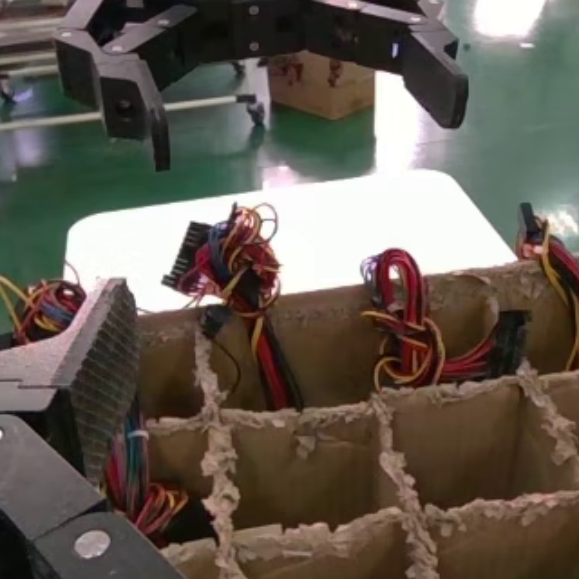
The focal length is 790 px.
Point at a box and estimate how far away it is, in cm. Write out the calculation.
Pixel: (321, 85)
Edge pixels: (270, 74), (372, 98)
Size in pixels = √((372 - 270)² + (98 - 74)²) = 105 px
Actual size ≈ 46.5 cm
Distance = focal length · actual size / size in pixels = 790 · 46.5 / 105 = 349.9 cm
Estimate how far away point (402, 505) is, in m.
0.393
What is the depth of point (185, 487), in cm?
45.5
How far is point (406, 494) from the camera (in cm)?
39.8
